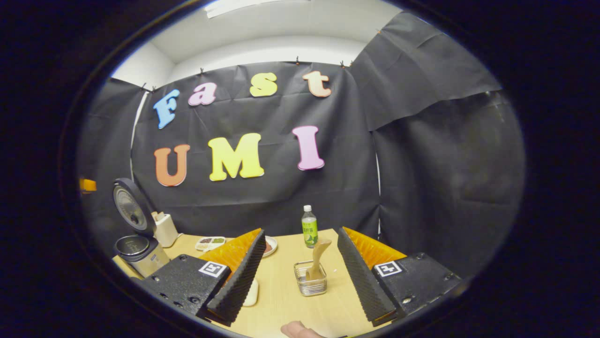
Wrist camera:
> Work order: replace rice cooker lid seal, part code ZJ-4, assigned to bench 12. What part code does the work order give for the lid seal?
Part code ZJ-4
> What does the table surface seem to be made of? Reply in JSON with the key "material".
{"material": "wood"}
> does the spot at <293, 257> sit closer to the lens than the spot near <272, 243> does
Yes
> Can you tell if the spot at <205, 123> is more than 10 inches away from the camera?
Yes
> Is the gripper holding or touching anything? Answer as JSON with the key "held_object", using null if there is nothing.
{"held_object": null}
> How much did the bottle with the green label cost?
The photo doesn't show what the bottle cost, so I can't tell.
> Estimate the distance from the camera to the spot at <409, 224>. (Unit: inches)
26.5 inches
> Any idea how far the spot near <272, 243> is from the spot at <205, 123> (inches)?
37.6 inches
